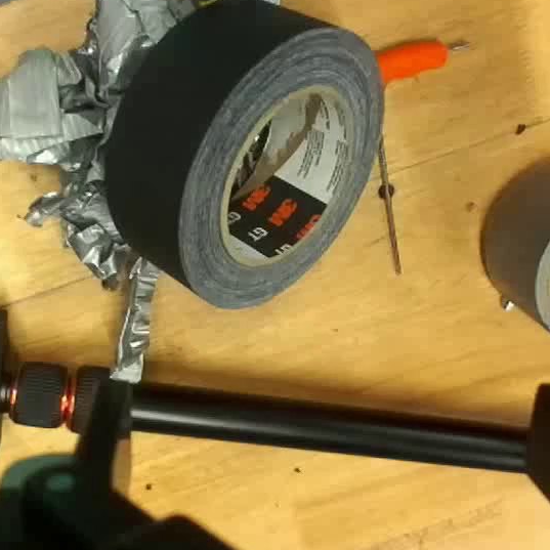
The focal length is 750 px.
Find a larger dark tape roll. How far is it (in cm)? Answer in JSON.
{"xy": [247, 126], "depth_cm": 28.6}
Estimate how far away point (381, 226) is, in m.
0.42
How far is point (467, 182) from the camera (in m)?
0.41
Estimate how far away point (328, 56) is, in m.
0.30
